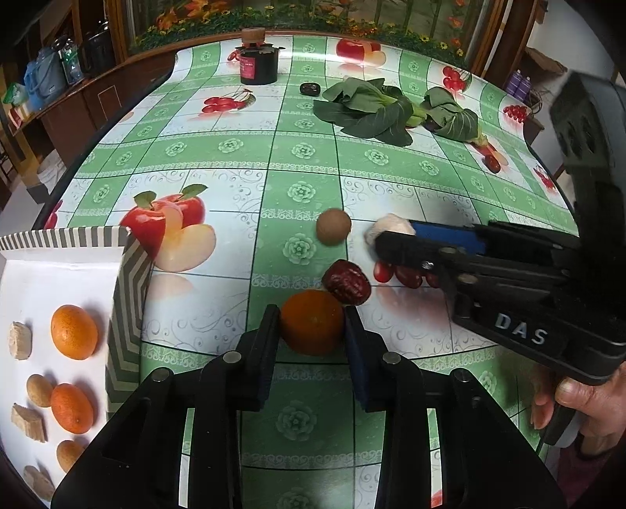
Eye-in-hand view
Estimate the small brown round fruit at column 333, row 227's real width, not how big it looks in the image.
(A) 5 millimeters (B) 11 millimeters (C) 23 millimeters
C

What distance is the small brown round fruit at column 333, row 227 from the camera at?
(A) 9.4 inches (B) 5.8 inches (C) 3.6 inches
B

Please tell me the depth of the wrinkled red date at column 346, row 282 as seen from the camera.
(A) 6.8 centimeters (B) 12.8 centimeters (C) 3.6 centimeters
B

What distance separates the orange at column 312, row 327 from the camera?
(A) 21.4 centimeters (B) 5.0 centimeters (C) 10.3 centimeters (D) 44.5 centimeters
C

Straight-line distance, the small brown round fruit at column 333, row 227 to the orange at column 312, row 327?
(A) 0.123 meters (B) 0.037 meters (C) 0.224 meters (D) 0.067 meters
D

